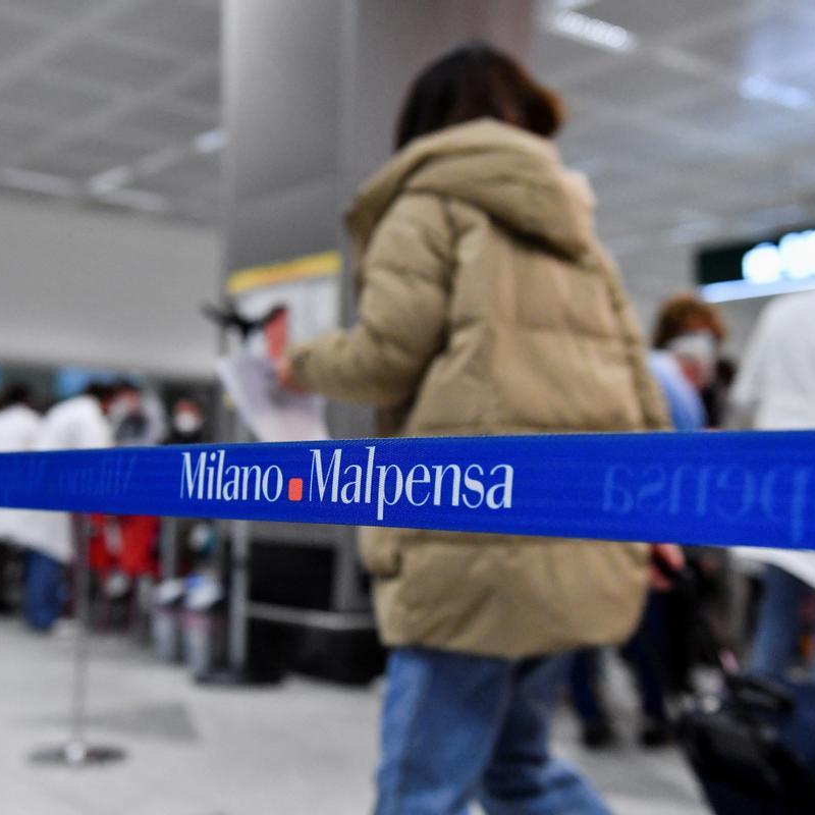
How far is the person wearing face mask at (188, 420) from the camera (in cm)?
628.7
